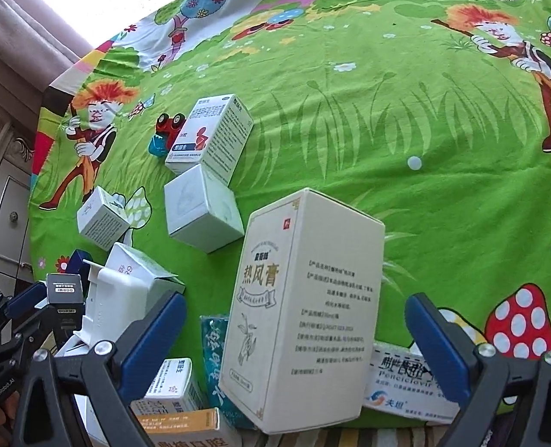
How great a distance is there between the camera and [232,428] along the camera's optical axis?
113 millimetres

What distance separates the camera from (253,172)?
0.204 metres

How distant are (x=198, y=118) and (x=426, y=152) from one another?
0.571 feet

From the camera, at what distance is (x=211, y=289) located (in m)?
0.183

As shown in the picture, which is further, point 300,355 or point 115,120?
point 115,120

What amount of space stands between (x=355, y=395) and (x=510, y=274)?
0.113 meters

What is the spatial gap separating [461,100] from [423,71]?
4.7 centimetres

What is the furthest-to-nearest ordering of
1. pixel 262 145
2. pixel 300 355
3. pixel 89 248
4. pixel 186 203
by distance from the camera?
1. pixel 89 248
2. pixel 262 145
3. pixel 186 203
4. pixel 300 355

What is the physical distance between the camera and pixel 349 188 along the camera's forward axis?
6.59 inches

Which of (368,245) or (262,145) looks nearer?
(368,245)

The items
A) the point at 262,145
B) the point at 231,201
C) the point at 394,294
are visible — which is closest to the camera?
the point at 394,294

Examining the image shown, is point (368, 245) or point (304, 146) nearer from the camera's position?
point (368, 245)

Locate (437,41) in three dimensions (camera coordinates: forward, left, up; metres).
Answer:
(0.186, -0.163, 0.189)

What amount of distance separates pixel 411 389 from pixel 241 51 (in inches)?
15.11

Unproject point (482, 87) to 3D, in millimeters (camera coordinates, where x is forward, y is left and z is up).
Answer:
(152, -174, 116)

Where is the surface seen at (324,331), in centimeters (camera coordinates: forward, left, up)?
(9.1, -1.7, -4.0)

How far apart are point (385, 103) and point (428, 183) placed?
0.254 ft

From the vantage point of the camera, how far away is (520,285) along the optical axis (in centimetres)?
10.3

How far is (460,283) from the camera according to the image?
121 millimetres

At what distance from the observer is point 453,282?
0.123m

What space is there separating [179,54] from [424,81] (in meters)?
0.408

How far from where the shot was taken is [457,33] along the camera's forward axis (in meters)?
0.181

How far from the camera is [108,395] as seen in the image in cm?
4.8
